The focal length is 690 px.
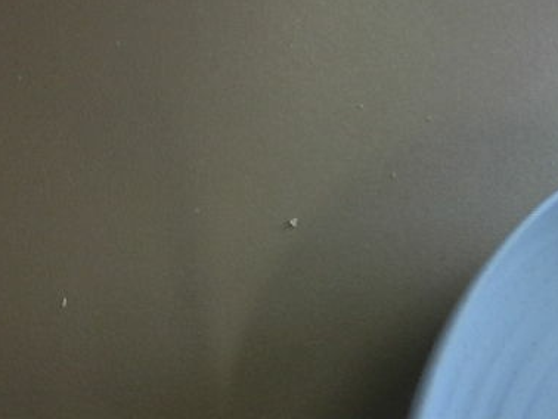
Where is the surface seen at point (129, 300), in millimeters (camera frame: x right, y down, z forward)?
(-38, 23, 181)

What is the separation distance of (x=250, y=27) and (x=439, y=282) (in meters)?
0.095

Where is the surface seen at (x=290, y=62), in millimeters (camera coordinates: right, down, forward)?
(3, -44, 207)

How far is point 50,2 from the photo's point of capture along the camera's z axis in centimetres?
19.2

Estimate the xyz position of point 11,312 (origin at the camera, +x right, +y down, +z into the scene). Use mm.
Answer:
(-65, 25, 173)

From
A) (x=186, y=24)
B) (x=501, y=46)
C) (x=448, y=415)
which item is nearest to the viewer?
(x=448, y=415)

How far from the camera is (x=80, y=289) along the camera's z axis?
178 mm

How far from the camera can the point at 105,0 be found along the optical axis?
0.196 metres

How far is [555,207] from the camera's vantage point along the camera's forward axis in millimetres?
184

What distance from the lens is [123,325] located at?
0.179 meters

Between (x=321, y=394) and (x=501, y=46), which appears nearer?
(x=321, y=394)

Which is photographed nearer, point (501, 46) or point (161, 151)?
point (161, 151)

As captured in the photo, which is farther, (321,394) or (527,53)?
(527,53)

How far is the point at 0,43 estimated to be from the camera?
0.610ft

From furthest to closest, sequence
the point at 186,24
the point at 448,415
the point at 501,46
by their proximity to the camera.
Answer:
the point at 501,46 > the point at 186,24 > the point at 448,415

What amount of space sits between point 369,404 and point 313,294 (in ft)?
0.114

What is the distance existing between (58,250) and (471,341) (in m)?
0.109

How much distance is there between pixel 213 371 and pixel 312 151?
6.9 cm

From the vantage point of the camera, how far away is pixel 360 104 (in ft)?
0.692

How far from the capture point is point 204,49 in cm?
20.1

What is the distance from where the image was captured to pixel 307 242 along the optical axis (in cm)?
19.7

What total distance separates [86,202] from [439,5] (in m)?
0.131
